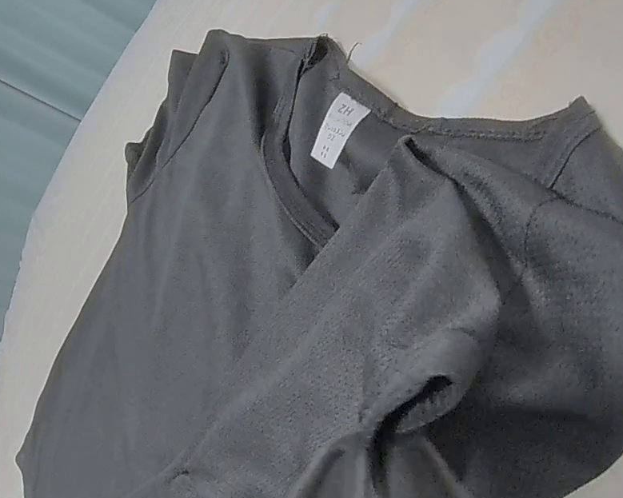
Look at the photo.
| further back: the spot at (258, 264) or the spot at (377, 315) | spot at (258, 264) |
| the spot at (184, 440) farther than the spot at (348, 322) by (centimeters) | 7.8 |
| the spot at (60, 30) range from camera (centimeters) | 129.8 |
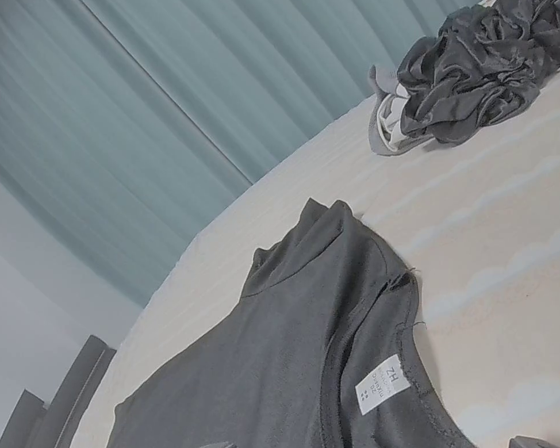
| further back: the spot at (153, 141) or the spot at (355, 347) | spot at (153, 141) |
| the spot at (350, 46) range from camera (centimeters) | 136.6 |
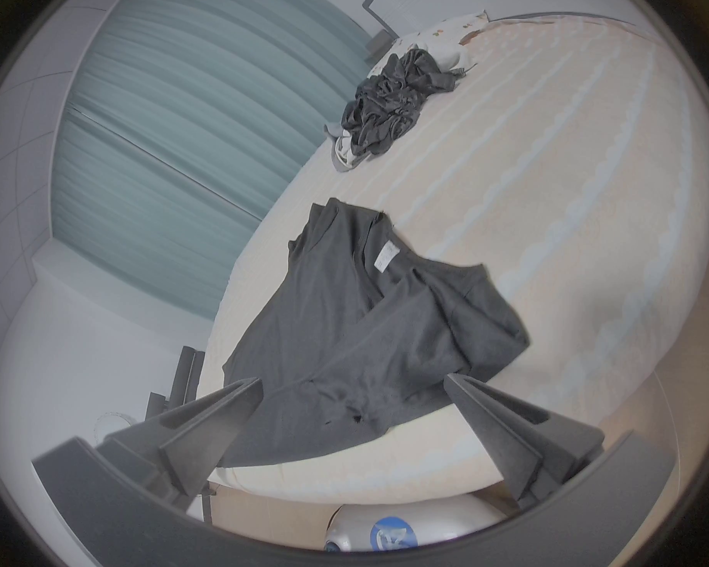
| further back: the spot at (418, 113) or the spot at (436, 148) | spot at (418, 113) |
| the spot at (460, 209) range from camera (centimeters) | 18.8 |
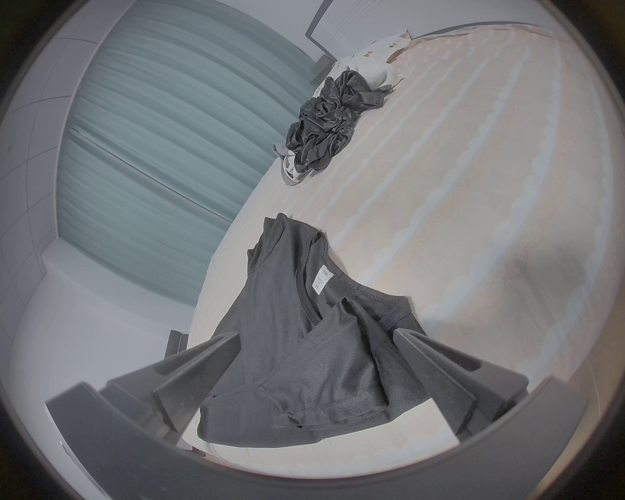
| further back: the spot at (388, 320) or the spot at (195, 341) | spot at (195, 341) |
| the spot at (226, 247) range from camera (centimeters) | 100.5 |
